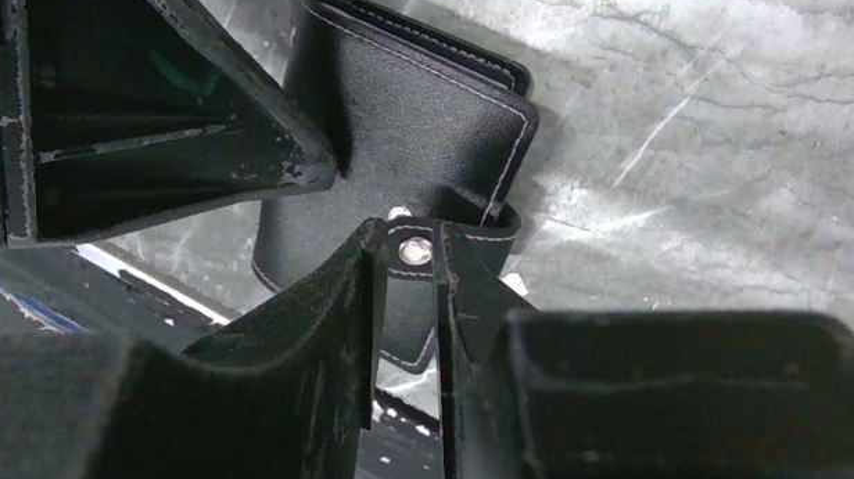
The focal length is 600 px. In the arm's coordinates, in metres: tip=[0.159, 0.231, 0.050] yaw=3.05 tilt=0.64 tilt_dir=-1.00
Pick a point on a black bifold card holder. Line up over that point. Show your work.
Black bifold card holder: pixel (419, 105)
Going straight down, the gripper lands at: (449, 194)
Offset right in the image: about -0.008 m
Offset up in the image: about 0.025 m
Image right, in the arm's axes = (cos(yaw), sin(yaw)) = (cos(3.05), sin(3.05)) = (-0.996, 0.091)
Image up, in the arm's axes = (-sin(yaw), cos(yaw)) = (-0.091, -0.996)
Move = offset right * image right + offset up * image up = -0.008 * (-0.996, 0.091) + 0.025 * (-0.091, -0.996) = (0.006, -0.026) m
Target = tip + move = (0.159, 0.231) + (0.006, -0.026) = (0.165, 0.205) m
Length of the move = sqrt(0.006^2 + (-0.026)^2) = 0.027 m
Already lined up (within 0.02 m)? 0.027 >= 0.02, so no
